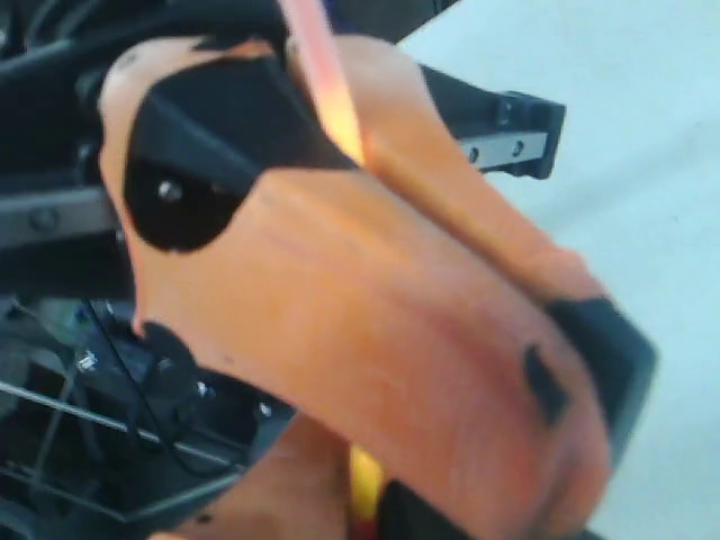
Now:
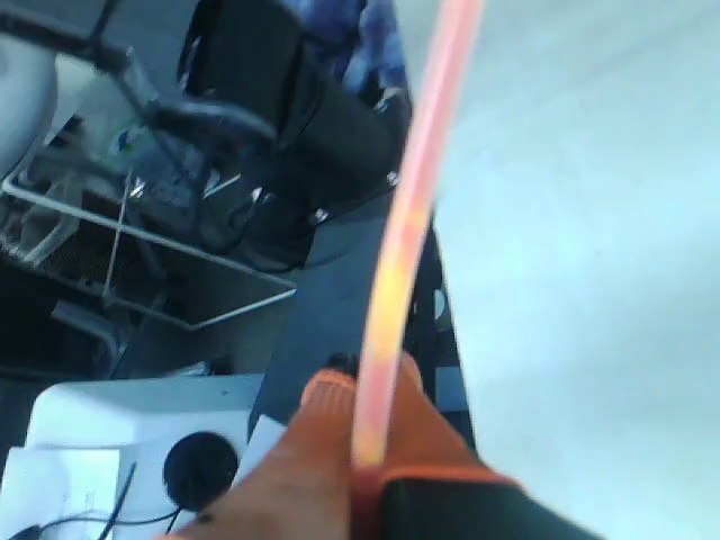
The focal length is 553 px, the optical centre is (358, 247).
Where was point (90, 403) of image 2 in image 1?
out of view
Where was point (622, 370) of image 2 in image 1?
out of view
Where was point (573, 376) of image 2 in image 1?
out of view
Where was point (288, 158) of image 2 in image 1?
hidden
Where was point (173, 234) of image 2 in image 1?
[121, 413]
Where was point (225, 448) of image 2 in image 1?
out of view
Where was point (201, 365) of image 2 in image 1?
out of view
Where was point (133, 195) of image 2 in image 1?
[83, 371]
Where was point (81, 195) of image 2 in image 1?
[28, 371]
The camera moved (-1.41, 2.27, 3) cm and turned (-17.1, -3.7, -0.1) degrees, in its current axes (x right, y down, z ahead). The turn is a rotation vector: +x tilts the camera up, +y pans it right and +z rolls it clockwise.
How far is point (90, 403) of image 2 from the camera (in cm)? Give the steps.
Same point in image 1: out of view, so can't triangulate
Depth by eye ≈ 52.4 cm
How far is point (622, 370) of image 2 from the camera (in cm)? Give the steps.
Same point in image 1: out of view, so can't triangulate
Depth by eye ≈ 29.2 cm
